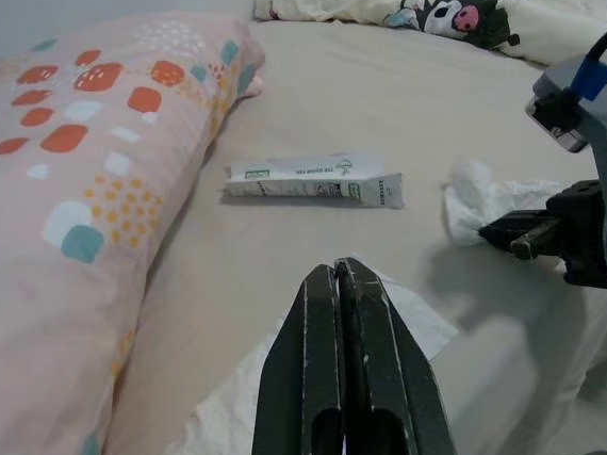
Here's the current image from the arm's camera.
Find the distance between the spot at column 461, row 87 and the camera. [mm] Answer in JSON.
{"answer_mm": 555}
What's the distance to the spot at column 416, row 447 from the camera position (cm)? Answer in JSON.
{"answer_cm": 6.1}
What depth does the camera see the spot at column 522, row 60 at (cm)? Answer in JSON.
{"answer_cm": 63.6}
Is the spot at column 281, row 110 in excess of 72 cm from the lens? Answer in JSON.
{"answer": false}
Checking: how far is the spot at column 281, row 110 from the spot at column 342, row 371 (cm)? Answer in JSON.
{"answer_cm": 49.1}
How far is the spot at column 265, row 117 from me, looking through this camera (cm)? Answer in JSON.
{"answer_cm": 52.2}
